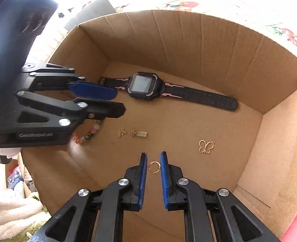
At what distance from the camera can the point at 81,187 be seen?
0.496ft

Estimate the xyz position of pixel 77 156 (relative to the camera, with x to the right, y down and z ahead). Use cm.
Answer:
(-13.5, 6.5, 21.1)

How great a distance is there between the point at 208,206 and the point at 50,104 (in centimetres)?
12.6

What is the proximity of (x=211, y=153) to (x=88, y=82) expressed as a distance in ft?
0.548

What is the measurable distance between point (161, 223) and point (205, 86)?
0.202m

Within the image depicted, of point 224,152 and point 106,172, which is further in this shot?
point 106,172

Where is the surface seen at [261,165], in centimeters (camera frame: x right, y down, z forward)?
(11.1, 4.3, 8.5)

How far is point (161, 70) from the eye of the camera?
190 millimetres

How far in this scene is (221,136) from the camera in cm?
14.3

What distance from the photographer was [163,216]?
5.51 inches

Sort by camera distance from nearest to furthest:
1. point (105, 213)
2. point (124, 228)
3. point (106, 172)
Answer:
point (105, 213)
point (124, 228)
point (106, 172)

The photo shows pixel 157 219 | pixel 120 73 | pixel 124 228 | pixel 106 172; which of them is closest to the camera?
pixel 124 228

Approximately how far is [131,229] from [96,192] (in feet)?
0.327

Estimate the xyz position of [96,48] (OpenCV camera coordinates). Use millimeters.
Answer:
(-97, -135, 200)

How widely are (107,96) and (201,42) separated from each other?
12.1 centimetres

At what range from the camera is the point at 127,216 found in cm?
14.1

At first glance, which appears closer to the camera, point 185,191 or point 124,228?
point 185,191

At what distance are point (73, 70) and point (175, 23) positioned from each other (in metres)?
0.127

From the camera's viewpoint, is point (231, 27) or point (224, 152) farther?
point (224, 152)

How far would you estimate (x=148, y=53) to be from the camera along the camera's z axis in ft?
0.528

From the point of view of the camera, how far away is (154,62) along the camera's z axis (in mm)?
178

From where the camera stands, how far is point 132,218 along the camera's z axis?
0.141 metres

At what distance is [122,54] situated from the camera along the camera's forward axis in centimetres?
19.3
